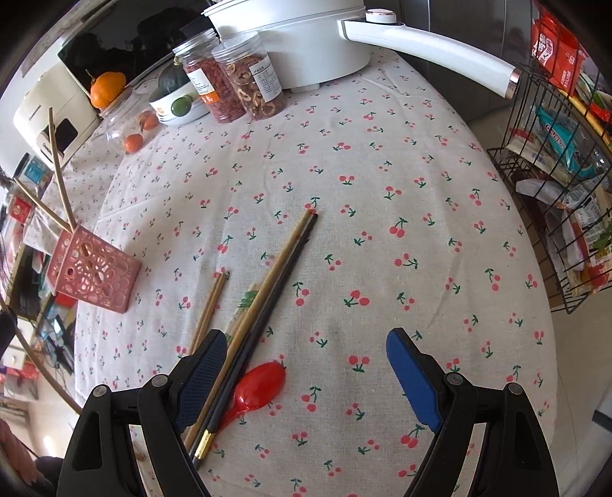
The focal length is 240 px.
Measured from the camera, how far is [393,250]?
0.168 metres

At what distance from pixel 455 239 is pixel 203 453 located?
269mm

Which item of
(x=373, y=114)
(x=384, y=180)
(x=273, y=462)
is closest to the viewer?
(x=273, y=462)

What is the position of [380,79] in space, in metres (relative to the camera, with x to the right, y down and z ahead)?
(0.105, -0.275, 0.248)

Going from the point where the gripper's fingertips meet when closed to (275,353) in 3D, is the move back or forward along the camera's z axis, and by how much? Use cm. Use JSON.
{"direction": "forward", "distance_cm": 3.3}

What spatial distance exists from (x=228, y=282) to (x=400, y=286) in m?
0.137

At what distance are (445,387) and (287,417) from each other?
11.7 centimetres

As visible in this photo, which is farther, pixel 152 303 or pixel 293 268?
pixel 152 303

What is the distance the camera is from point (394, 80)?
0.797 feet

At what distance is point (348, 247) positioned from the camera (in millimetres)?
178

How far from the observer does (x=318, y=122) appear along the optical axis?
0.776 feet

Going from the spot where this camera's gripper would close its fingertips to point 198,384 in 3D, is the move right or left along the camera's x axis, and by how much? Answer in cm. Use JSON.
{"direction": "left", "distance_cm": 4.5}

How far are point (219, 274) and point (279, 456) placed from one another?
6.12 inches

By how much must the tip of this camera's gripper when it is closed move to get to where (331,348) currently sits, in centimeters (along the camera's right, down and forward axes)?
(1.5, 1.8, 2.5)

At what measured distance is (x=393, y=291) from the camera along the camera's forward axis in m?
0.158

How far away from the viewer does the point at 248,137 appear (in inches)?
9.98

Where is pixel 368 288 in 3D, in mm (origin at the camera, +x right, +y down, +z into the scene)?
(43, 14, 163)

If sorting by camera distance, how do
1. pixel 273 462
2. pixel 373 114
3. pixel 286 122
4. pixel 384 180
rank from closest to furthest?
1. pixel 273 462
2. pixel 384 180
3. pixel 373 114
4. pixel 286 122

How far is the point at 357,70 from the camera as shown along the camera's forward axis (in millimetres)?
246

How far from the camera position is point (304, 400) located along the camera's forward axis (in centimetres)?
14.5

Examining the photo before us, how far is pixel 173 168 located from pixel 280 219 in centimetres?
20.8

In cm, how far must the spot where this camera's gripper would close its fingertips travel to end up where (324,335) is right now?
3.3

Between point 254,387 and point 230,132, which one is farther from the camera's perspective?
point 230,132

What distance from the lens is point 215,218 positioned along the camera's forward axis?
22.0 cm

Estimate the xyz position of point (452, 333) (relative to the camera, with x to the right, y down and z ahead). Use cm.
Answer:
(9.9, 4.4, 13.6)

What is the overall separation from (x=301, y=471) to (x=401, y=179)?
25.1cm
